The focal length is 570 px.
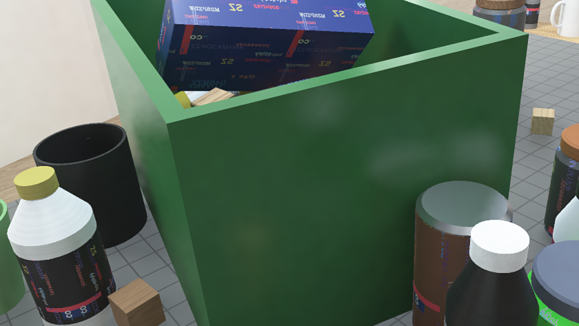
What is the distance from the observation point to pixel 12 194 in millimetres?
2608

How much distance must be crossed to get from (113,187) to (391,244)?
290mm

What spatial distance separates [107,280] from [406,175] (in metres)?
0.27

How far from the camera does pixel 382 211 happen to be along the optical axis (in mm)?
415

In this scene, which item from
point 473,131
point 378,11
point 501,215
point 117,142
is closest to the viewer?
point 501,215

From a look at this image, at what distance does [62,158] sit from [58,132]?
29mm

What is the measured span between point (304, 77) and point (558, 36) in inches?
50.82

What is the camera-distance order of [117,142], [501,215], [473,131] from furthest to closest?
[117,142], [473,131], [501,215]

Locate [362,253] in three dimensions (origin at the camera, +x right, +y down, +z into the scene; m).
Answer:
(0.055, 0.068, 0.426)

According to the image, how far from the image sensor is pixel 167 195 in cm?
41.9

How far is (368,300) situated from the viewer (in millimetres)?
451

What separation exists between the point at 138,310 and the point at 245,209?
0.17 m

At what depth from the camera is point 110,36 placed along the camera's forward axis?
1.655 feet

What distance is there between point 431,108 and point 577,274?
0.14 m

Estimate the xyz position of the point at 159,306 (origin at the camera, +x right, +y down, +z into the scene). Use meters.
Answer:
(-0.110, 0.122, 0.484)

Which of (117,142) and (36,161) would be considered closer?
(36,161)

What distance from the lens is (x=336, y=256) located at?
1.366ft

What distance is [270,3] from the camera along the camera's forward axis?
482mm

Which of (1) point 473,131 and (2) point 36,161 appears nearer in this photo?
(1) point 473,131

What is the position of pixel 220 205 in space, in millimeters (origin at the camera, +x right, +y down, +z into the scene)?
(-43, 27, 356)

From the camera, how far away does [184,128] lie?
1.064ft

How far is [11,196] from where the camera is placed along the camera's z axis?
2.59m

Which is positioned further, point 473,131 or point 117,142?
point 117,142
